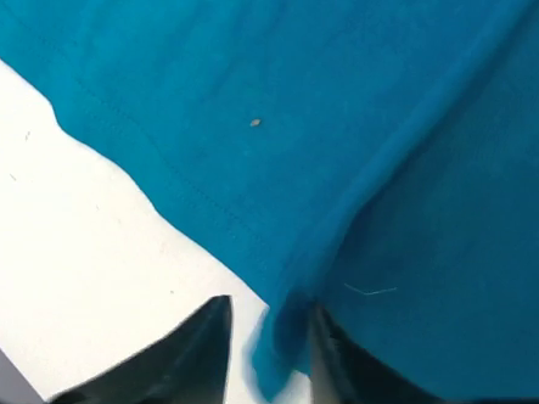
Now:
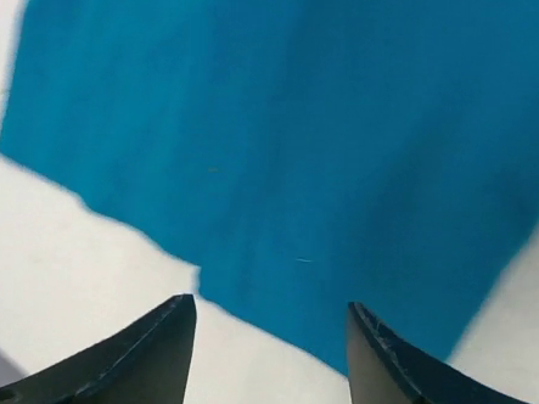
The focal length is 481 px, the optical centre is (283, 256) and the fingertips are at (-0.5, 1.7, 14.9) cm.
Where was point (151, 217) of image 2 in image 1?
[154, 166]
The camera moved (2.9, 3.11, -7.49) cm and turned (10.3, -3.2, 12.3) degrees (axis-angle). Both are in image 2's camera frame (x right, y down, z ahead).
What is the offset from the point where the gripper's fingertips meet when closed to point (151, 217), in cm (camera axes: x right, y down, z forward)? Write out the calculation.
In image 1: (154, 166)
Lens distortion: small
Without the rotation = (154, 166) rotated by (-10.3, 3.2, -12.3) degrees = (177, 279)
Disparity in y = 279 − 217 = 62 px
Pixels from centre = 279 − 256 = 23 px
Depth = (focal length × move down − pixels from centre × move ahead) / disparity = (481 × 3.11 − 23 × (-7.49)) / 62 = (1495.91 − (-172.27)) / 62 = 1668.18 / 62 = 26.9 cm
Right of the camera = (x − centre x) × depth / focal length = (151 − 283) × 26.9 / 481 = -7.4 cm
Down from the camera = (y − centre y) × depth / focal length = (217 − 256) × 26.9 / 481 = -2.2 cm
Offset = (right, down, depth) − fingertips = (-7.4, -2.2, 26.9) − (-0.5, 1.7, 14.9) = (-6.9, -3.9, 12.0) cm
Between the fingers? no
